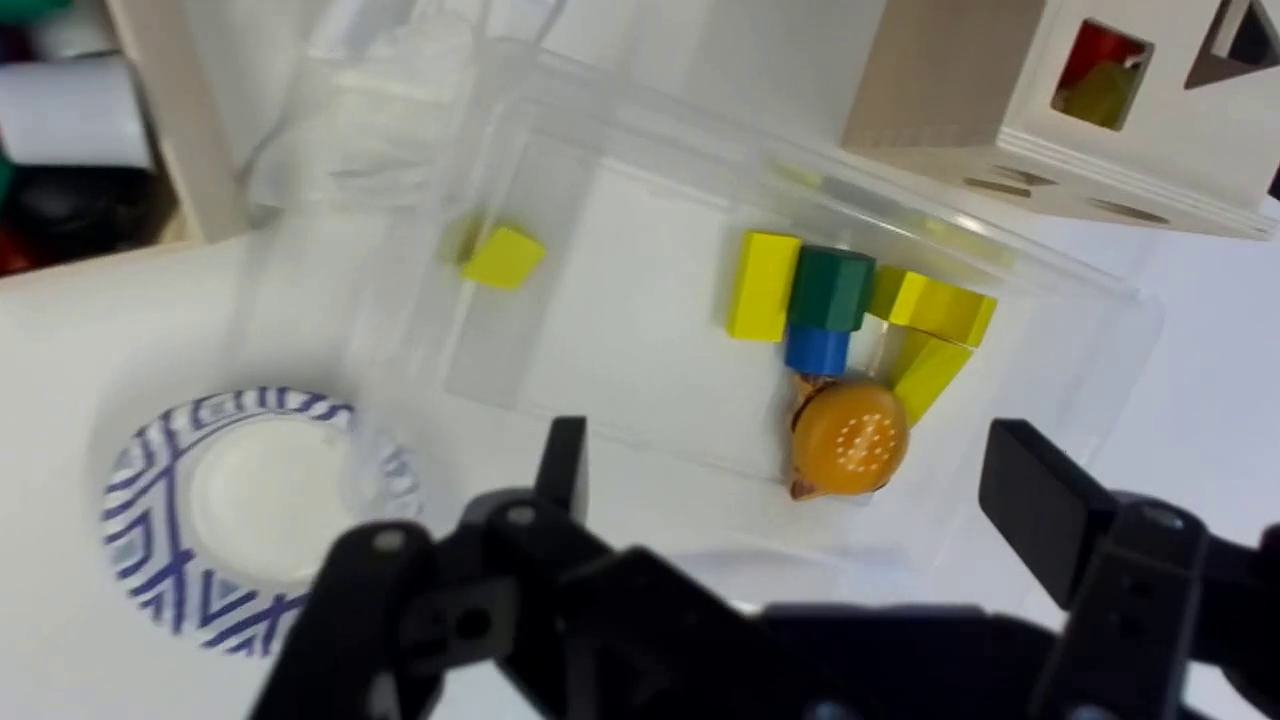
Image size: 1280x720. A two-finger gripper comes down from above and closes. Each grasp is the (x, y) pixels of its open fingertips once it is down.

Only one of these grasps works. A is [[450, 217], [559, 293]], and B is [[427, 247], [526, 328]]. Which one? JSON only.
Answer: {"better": "A", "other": "slips"}

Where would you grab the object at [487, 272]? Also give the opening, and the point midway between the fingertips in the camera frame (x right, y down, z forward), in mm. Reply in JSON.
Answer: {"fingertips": [[420, 245], [584, 268]], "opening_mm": 86, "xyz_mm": [-74, -57, 390]}

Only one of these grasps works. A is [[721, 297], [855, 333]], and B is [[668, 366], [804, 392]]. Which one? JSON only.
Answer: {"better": "A", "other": "finger_hits_object"}

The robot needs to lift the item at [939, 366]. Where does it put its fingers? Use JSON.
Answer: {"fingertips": [[874, 348], [967, 377]]}

